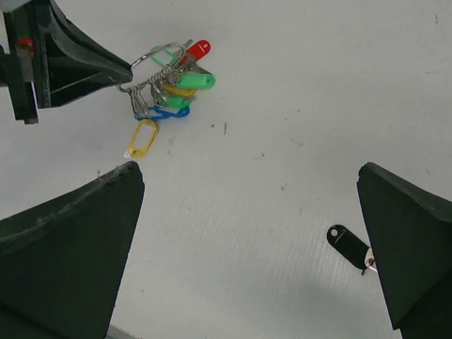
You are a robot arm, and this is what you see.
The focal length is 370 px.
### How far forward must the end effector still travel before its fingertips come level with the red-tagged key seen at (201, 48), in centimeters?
about 29.5 centimetres

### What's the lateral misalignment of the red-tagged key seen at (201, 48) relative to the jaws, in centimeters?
left 6.7 centimetres

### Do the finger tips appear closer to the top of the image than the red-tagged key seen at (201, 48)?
no

